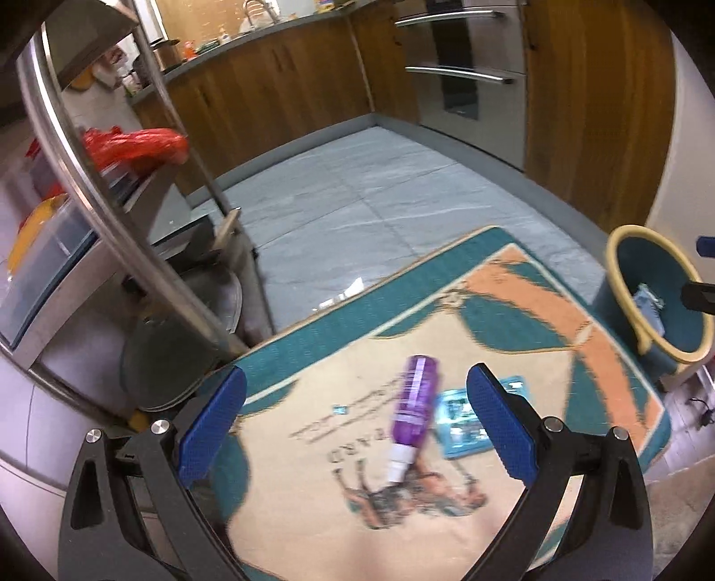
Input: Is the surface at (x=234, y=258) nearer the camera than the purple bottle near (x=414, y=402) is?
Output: No.
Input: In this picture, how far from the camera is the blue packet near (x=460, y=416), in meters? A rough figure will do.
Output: 0.23 meters.
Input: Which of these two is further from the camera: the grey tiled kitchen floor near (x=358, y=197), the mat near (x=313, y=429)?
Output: The grey tiled kitchen floor.
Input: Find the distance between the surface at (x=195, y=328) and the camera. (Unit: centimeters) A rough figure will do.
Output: 28 centimeters.
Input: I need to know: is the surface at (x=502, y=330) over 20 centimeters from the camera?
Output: Yes.
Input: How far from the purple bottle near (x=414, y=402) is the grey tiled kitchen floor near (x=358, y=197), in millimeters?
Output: 852 millimeters.
